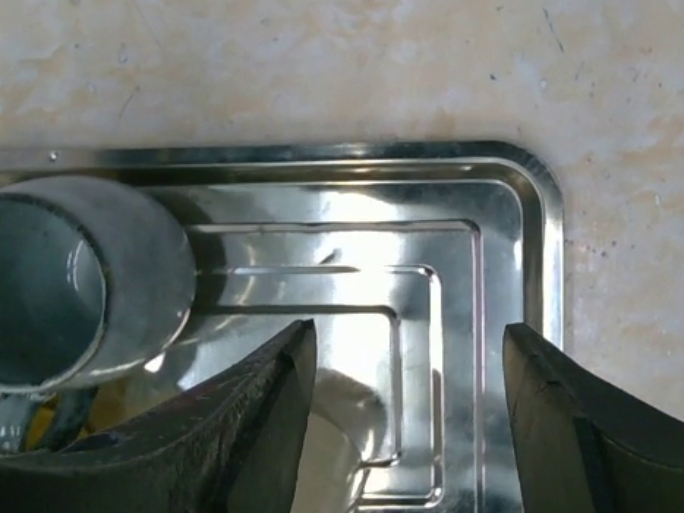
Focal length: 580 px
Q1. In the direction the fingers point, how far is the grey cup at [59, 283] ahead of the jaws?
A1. 0.091 m.

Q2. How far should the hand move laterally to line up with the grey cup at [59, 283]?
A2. Left 0.177 m.

